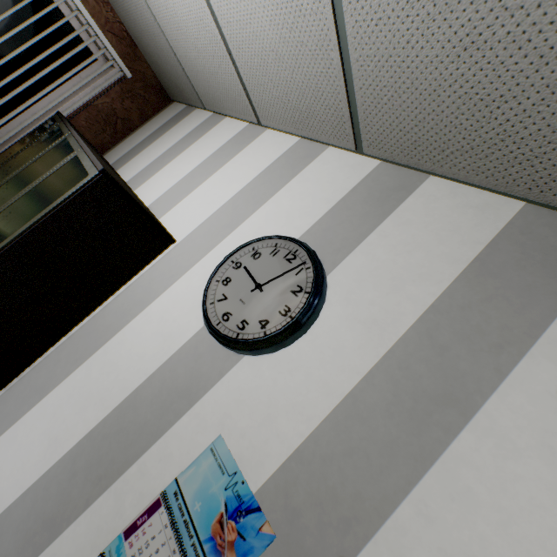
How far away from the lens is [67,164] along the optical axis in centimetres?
160

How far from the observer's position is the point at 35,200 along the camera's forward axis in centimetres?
145

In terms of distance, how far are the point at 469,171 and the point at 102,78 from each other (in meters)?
3.63

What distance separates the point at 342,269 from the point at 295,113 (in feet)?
3.72

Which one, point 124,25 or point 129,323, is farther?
point 124,25

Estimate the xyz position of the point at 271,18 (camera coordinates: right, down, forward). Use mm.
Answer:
(-36, -1254, 1345)

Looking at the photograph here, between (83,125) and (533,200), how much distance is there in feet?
13.0

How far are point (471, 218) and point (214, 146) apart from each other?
6.47ft

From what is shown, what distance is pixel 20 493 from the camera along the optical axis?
1.17m

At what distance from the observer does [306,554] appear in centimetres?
75

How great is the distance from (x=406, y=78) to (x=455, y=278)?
77cm

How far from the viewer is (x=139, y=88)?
126 inches

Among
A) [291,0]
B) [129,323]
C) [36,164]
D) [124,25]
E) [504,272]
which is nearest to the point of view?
[504,272]

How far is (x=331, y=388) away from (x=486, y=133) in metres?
1.05

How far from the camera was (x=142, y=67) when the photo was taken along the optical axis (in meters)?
3.12

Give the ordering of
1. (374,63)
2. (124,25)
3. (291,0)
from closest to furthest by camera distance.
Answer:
(374,63) → (291,0) → (124,25)

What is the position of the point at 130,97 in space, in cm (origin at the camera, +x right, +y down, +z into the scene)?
(-170, -207, 319)

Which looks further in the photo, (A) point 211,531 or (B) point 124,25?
(B) point 124,25

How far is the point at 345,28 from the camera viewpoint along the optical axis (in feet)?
3.59

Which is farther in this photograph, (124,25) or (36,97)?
(124,25)

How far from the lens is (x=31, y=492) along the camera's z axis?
116cm

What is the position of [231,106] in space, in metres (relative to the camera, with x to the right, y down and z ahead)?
(-0.40, -1.44, 2.33)

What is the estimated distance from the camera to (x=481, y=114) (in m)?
0.95
